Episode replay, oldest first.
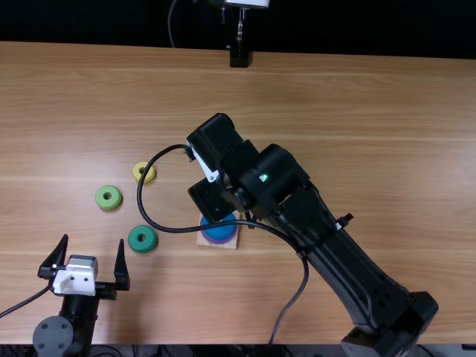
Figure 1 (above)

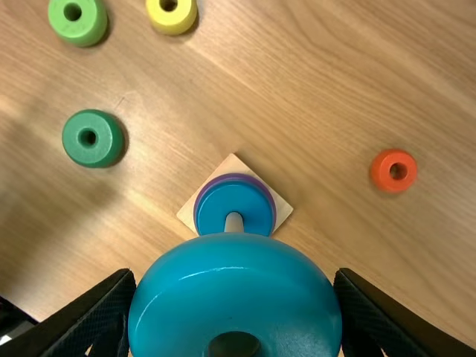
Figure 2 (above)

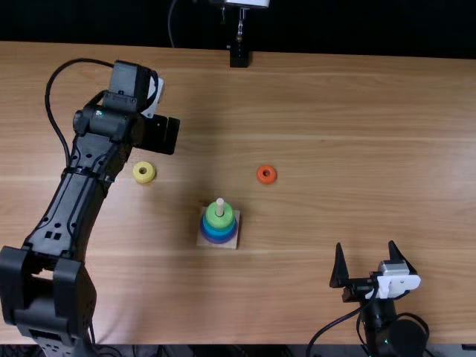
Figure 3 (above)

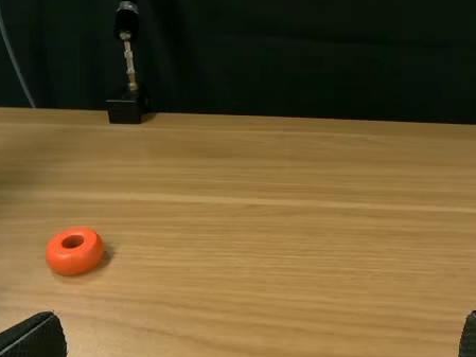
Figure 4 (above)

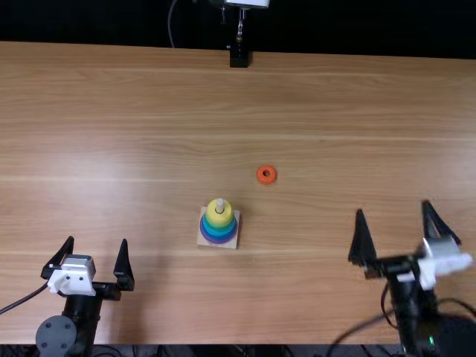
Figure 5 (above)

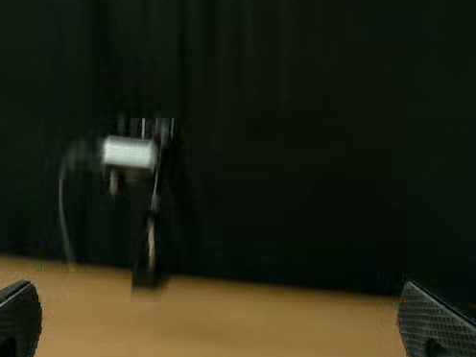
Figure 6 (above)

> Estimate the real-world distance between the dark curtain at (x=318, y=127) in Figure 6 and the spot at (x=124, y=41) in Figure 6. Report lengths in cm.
40.0 cm.
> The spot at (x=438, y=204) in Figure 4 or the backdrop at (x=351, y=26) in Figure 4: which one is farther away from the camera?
The backdrop at (x=351, y=26) in Figure 4.
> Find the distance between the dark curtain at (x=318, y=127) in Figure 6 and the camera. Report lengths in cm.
69.1 cm.
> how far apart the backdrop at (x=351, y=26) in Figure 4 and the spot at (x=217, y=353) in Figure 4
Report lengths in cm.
54.1 cm.
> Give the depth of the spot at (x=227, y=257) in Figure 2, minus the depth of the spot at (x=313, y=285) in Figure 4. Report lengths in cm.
-24.3 cm.
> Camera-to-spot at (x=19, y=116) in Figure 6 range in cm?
75.0 cm.
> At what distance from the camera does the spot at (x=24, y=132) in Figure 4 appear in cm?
57.2 cm.
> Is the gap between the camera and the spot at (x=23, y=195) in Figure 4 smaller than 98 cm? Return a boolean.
True
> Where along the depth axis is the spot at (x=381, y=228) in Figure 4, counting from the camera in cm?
37.6 cm.
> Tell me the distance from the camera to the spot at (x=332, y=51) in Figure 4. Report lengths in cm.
65.5 cm.
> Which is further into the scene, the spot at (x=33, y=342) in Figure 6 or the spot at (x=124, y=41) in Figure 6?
The spot at (x=124, y=41) in Figure 6.
